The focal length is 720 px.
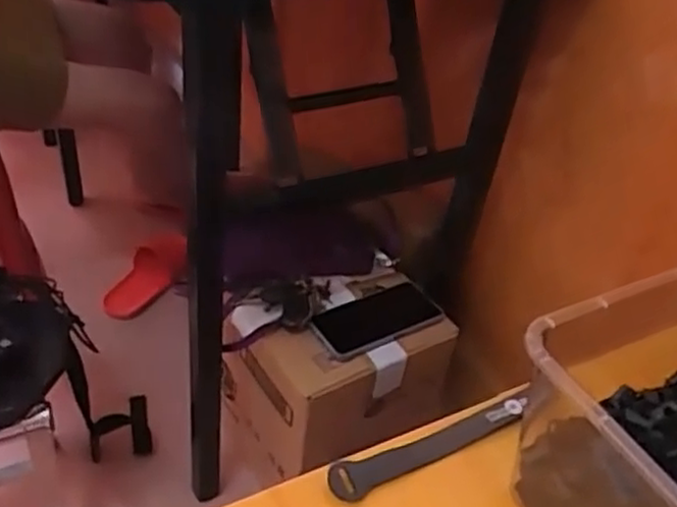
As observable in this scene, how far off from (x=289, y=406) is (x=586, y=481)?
484mm

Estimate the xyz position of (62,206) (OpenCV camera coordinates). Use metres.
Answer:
(-0.598, -0.103, 1.551)

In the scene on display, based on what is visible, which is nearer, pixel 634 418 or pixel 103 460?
pixel 634 418

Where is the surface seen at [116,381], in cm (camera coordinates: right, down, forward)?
(-35.3, 20.4, 114.0)

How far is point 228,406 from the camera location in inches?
41.53

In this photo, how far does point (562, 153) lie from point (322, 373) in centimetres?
38.6

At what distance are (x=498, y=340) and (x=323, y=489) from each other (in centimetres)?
48.8

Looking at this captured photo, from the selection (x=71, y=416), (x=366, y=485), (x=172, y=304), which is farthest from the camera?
(x=172, y=304)

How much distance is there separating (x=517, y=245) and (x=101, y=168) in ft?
3.170

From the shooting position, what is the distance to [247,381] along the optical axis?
39.89 inches

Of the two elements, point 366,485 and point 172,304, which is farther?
point 172,304

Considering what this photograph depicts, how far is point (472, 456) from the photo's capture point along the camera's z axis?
51.9 centimetres

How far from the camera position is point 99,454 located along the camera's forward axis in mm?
1035

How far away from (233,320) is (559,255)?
0.411m

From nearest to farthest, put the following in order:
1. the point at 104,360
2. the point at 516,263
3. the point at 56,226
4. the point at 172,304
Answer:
the point at 516,263
the point at 104,360
the point at 172,304
the point at 56,226

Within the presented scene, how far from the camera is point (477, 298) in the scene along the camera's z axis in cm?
92.5

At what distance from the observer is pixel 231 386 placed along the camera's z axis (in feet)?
3.413

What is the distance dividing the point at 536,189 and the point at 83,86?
0.663 metres

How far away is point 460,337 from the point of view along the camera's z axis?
0.947 m

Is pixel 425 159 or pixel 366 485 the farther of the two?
pixel 425 159

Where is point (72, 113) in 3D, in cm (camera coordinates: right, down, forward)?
(-37.9, -20.0, 102.0)

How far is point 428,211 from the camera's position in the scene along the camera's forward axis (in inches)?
46.15

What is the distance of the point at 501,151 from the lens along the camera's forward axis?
34.37 inches
